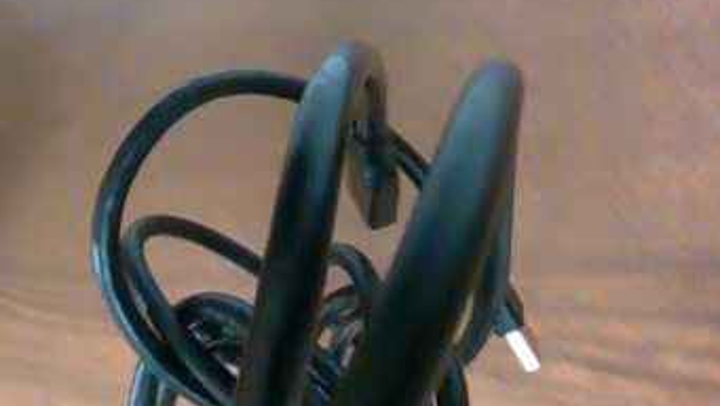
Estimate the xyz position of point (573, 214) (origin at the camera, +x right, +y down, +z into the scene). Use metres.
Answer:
(0.082, 0.005, 0.292)

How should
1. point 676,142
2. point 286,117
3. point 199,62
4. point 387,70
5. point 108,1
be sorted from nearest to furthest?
point 676,142 < point 387,70 < point 286,117 < point 199,62 < point 108,1

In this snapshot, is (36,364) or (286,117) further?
(36,364)

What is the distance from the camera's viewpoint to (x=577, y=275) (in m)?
0.284

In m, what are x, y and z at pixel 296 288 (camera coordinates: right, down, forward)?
(-0.008, 0.011, 0.088)

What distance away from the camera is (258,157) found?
398mm

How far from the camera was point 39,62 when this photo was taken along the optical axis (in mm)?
588

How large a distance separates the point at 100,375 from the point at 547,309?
284mm

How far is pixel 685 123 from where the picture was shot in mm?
280

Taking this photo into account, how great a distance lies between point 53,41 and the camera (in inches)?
22.94

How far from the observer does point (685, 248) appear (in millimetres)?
268

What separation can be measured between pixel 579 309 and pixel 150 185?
0.283 m

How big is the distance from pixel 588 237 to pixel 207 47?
0.278 m

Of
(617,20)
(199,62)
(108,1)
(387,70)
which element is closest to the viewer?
(617,20)

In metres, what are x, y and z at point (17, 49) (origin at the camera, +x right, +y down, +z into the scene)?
(-0.329, -0.149, 0.619)

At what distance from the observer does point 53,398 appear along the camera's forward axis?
17.45 inches

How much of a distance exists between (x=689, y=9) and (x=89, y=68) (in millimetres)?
421

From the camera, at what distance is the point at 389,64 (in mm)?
364

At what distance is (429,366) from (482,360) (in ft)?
0.763

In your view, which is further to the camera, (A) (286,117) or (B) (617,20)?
(A) (286,117)

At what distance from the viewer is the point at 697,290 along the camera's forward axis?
0.261m

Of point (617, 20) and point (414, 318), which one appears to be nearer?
point (414, 318)

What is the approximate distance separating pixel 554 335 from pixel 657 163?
74 mm
